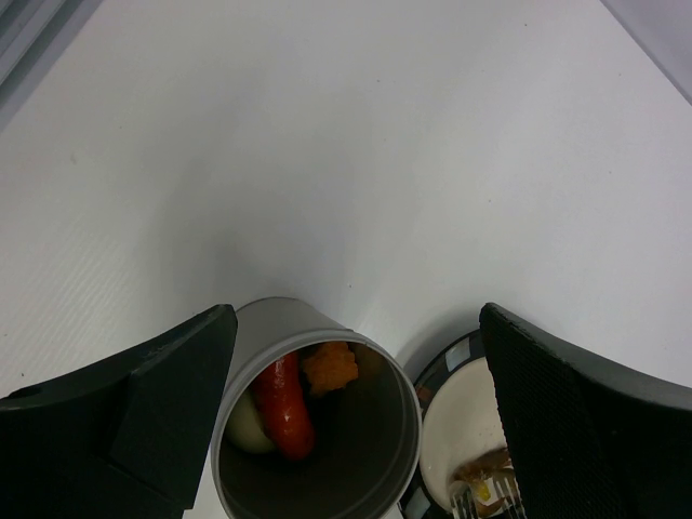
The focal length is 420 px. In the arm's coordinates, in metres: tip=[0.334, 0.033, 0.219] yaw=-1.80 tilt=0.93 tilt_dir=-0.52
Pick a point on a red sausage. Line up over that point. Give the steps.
Red sausage: at (283, 406)
Spot straight below the gripper: (266, 284)
Offset right in the picture ≈ -0.004 m
Offset up in the picture ≈ -0.067 m
Picture right, in the arm's axes = (cos(yaw), sin(yaw)) = (cos(-1.80), sin(-1.80)) = (-0.227, -0.974)
Picture up, in the arm's axes = (-sin(yaw), cos(yaw)) = (0.974, -0.227)
Move = offset right × picture right + offset up × picture up = -0.004 × (-0.227, -0.974) + (-0.067) × (0.974, -0.227) = (-0.064, 0.019) m
New position = tip + move = (0.334, 0.033) + (-0.064, 0.019) = (0.270, 0.052) m
Length of the move = √((-0.064)² + 0.019²) = 0.067 m
Lined up already (within 0.02 m)? 0.067 ≥ 0.02, so no
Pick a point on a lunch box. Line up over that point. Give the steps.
Lunch box: at (368, 466)
Spot straight below the gripper: (266, 284)
Offset right in the picture ≈ 0.041 m
Offset up in the picture ≈ -0.100 m
Picture right, in the arm's axes = (cos(yaw), sin(yaw)) = (cos(-1.80), sin(-1.80)) = (-0.227, -0.974)
Picture up, in the arm's axes = (-sin(yaw), cos(yaw)) = (0.974, -0.227)
Move = offset right × picture right + offset up × picture up = 0.041 × (-0.227, -0.974) + (-0.100) × (0.974, -0.227) = (-0.107, -0.017) m
New position = tip + move = (0.334, 0.033) + (-0.107, -0.017) = (0.227, 0.016) m
Length of the move = √((-0.107)² + (-0.017)²) = 0.108 m
Lined up already (within 0.02 m)? 0.108 ≥ 0.02, so no
